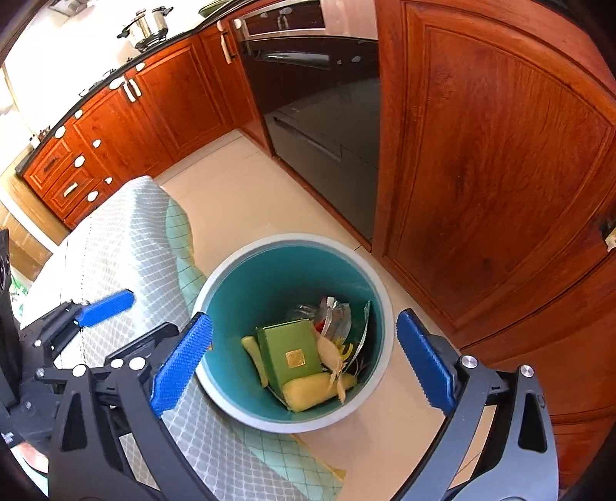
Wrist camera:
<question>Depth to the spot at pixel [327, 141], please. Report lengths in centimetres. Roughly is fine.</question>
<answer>Approximately 51 cm.</answer>
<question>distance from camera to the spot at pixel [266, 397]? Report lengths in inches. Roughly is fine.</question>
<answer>It's roughly 11 in from the lens.</answer>
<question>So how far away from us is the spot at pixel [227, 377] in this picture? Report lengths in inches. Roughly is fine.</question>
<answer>10 in.</answer>
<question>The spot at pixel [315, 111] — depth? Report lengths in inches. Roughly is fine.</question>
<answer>It's 19 in away.</answer>
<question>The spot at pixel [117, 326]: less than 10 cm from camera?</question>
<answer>no</answer>
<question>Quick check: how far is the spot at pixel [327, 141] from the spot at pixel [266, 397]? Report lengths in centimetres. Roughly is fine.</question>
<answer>approx 53 cm</answer>
